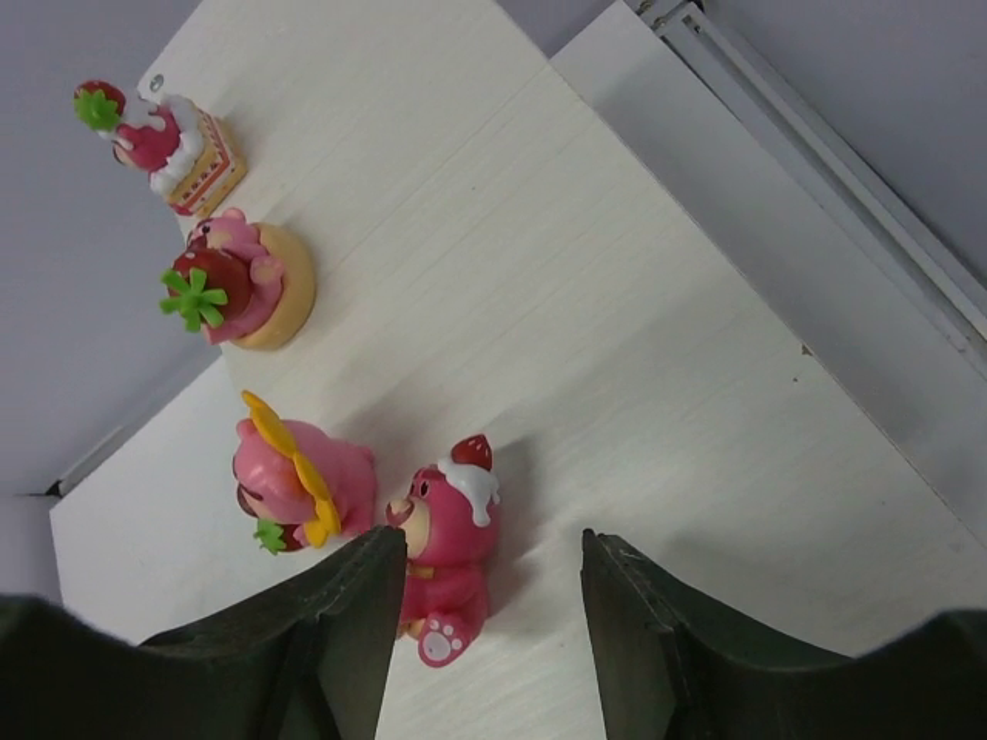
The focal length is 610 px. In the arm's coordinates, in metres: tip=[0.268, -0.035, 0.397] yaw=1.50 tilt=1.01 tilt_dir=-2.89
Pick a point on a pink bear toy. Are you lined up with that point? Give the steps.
Pink bear toy: at (448, 515)
Spot straight below the gripper: (550, 435)
Offset right in the image ≈ -0.018 m
Offset up in the image ≈ -0.021 m
Image right, in the arm's axes = (cos(yaw), sin(yaw)) = (cos(1.50), sin(1.50)) = (0.071, 0.997)
Image up, in the arm's axes = (-sin(yaw), cos(yaw)) = (-0.997, 0.071)
Move = offset right × image right + offset up × image up = -0.018 × (0.071, 0.997) + (-0.021) × (-0.997, 0.071) = (0.020, -0.019) m
Goal = tip + move = (0.268, -0.035) + (0.020, -0.019) = (0.288, -0.054) m
Distance to move = √(0.020² + (-0.019)²) = 0.028 m
Lined up (within 0.02 m)? 0.028 ≥ 0.02, so no
